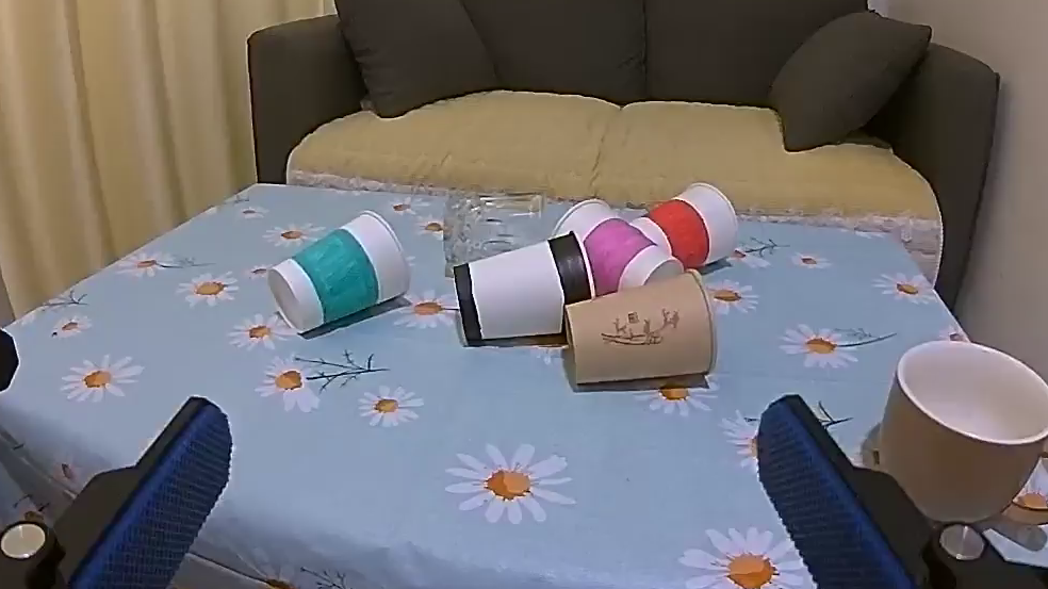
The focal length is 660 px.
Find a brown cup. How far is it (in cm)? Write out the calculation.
Pixel: (641, 333)
Opposite edges: (568, 336), (712, 322)
Apparent size = sqrt((712 - 568)^2 + (336 - 322)^2) = 145 px
Real size ≈ 8.9 cm
Depth = focal length * real size / apparent size = 660 * 8.9 / 145 = 40.5 cm
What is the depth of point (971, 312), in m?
0.862
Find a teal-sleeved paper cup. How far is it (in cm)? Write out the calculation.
Pixel: (350, 271)
Opposite edges: (321, 239), (357, 312)
Apparent size = sqrt((357 - 321)^2 + (312 - 239)^2) = 81 px
Real size ≈ 6.1 cm
Depth = focal length * real size / apparent size = 660 * 6.1 / 81 = 49.7 cm
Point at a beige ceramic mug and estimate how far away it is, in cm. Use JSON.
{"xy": [972, 401], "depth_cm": 28.4}
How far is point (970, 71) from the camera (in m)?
0.803
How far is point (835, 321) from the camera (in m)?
0.469
